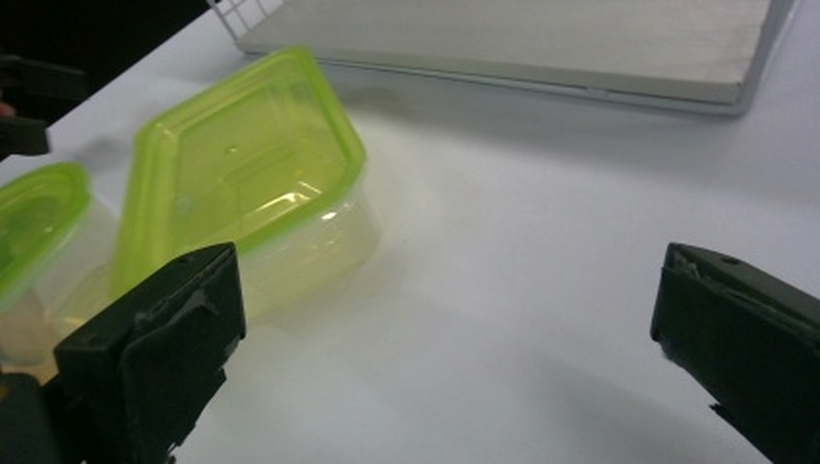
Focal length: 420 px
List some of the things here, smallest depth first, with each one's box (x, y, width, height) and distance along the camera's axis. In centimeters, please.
1. white wooden board: [238, 0, 532, 106], 18.8 cm
2. green lidded plastic container: [112, 48, 263, 267], 25.0 cm

